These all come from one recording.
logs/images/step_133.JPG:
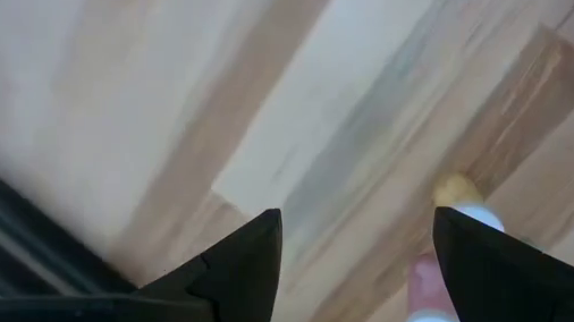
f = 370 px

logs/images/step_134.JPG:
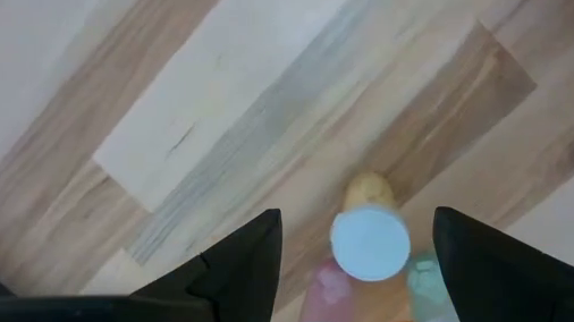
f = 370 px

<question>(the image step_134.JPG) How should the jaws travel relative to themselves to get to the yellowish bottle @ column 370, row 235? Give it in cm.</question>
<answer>0.5 cm right, 1.0 cm down, 1.1 cm forward</answer>
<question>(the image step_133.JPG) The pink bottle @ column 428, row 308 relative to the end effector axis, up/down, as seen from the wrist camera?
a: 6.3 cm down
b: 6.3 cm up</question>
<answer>a: 6.3 cm down</answer>
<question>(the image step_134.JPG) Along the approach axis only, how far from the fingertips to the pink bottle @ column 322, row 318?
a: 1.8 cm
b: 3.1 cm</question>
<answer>a: 1.8 cm</answer>
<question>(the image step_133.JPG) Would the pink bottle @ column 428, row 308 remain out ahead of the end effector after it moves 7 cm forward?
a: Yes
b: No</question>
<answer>b: No</answer>
